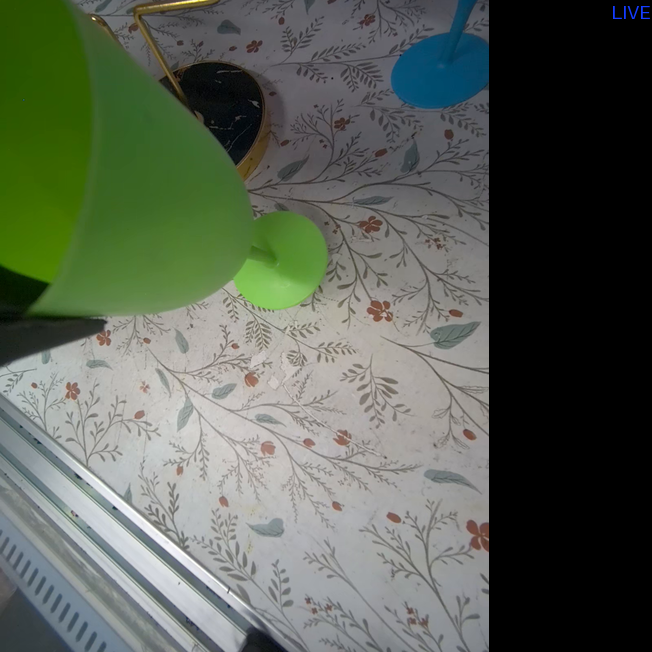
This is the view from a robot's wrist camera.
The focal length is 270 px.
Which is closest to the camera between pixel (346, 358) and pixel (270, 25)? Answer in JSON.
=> {"result": "pixel (346, 358)"}
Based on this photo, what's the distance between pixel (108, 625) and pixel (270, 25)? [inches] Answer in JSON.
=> {"result_in": 24.0}
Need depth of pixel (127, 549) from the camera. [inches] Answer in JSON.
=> {"result_in": 10.2}
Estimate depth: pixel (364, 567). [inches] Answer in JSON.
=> {"result_in": 8.1}
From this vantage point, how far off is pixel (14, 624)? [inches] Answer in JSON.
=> {"result_in": 10.9}
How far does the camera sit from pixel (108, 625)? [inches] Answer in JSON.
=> {"result_in": 9.9}
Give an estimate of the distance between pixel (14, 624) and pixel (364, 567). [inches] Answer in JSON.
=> {"result_in": 12.5}
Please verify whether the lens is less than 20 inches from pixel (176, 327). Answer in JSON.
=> {"result": true}
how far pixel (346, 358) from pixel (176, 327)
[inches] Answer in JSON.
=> {"result_in": 5.9}
